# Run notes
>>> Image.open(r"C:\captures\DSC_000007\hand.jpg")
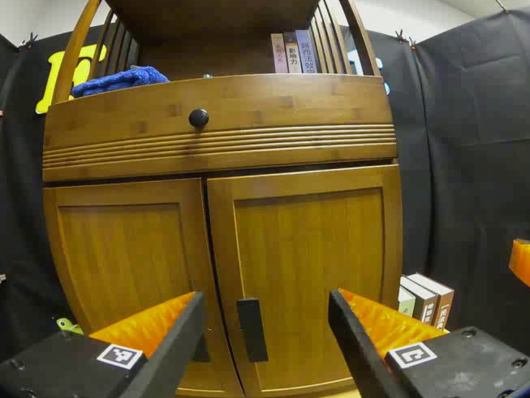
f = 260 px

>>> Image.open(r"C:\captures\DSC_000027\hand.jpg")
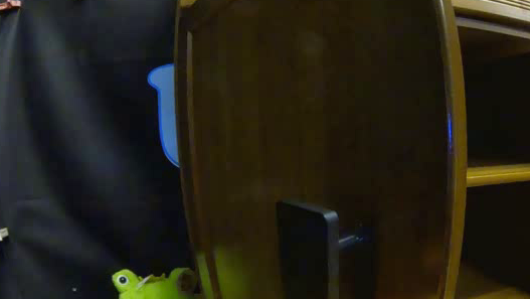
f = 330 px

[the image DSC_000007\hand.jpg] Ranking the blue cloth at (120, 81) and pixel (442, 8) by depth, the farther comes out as pixel (442, 8).
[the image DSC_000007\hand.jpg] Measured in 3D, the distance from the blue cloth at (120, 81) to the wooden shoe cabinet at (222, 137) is 9 inches.
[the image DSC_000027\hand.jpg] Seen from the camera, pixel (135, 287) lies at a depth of 17 inches.
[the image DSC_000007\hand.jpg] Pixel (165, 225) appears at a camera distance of 13 inches.
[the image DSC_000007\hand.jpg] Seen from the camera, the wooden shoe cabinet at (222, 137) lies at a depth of 13 inches.
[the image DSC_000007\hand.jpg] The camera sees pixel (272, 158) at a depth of 13 inches.
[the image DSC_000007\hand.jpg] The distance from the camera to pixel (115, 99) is 12 inches.
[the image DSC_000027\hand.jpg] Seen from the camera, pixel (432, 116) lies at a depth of 4 inches.
